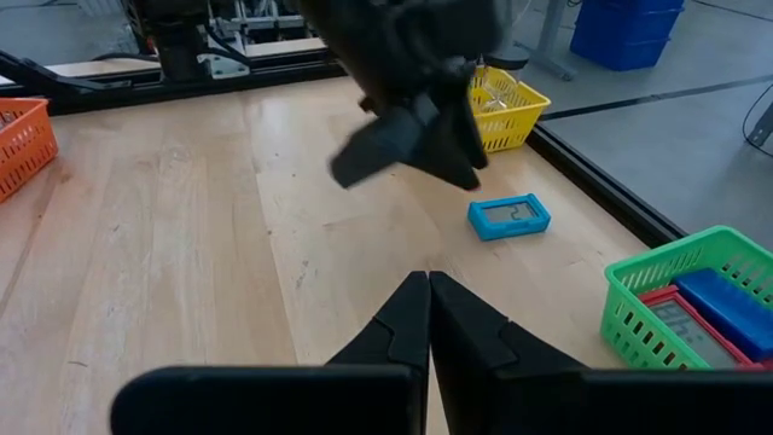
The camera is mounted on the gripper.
Longest side of the blue digital timer — how long? I need it in centimeters. Just the number. -> 6.7
Determine the distance from the blue digital timer at (513, 216) to the yellow basket at (505, 126). I need it in centimeters. Just the number. -> 11.9
How far does the yellow basket at (505, 126) lie from the point of view of this shot? I need it in centimeters. Just the number. -> 41.3
closer to camera: the green basket at (720, 249) or the blue digital timer? -> green basket
